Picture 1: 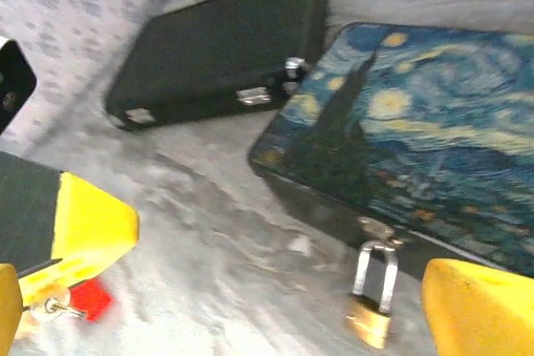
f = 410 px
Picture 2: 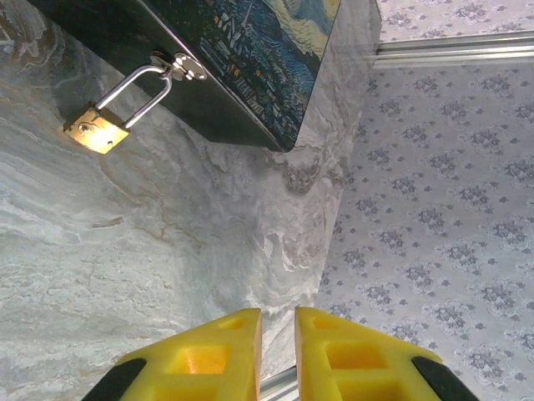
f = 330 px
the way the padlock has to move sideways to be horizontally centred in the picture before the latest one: left.
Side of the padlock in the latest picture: left.
